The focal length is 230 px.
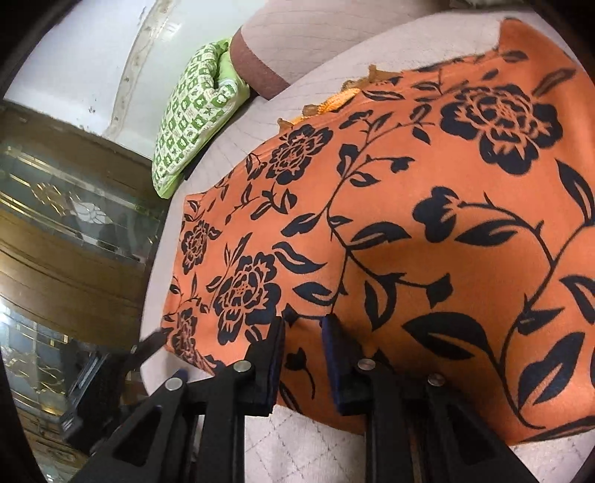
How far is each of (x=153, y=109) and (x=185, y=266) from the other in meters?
1.017

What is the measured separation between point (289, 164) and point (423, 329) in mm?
165

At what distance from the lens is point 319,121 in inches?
7.41

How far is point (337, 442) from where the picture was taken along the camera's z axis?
9.6 centimetres

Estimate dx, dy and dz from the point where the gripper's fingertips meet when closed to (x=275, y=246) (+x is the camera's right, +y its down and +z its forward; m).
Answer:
(-0.019, -0.046, 0.029)

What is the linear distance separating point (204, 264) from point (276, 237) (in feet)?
0.384

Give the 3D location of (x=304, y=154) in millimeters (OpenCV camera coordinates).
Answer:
(3, -88, 177)

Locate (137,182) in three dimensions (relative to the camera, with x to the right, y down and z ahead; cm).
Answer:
(-85.0, -40.0, 90.8)

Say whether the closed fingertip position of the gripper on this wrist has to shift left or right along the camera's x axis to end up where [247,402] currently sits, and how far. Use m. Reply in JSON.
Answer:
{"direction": "left", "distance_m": 0.019}

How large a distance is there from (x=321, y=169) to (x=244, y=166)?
13.9 cm

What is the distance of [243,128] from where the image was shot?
440 millimetres

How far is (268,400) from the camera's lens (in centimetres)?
6.6

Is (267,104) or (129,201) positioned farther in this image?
(129,201)

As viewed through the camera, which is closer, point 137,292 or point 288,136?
point 288,136

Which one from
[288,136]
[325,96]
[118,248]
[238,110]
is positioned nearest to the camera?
[288,136]

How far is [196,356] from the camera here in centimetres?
18.4

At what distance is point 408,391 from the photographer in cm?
6.4

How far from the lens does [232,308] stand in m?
0.170

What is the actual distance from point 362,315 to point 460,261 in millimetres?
52

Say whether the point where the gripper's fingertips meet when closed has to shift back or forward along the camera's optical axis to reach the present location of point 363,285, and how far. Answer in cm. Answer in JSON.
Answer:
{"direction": "back", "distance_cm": 2.1}

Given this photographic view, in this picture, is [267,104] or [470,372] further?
[267,104]

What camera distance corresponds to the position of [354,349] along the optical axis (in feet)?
0.287

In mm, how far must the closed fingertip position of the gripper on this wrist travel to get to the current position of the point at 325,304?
20

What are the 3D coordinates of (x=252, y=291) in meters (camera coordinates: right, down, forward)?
(-0.035, 0.023, 0.160)

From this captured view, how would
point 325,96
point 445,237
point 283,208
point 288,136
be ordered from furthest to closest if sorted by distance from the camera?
point 325,96 → point 288,136 → point 283,208 → point 445,237

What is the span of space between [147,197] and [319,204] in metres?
1.177

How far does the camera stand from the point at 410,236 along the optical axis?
0.097 meters
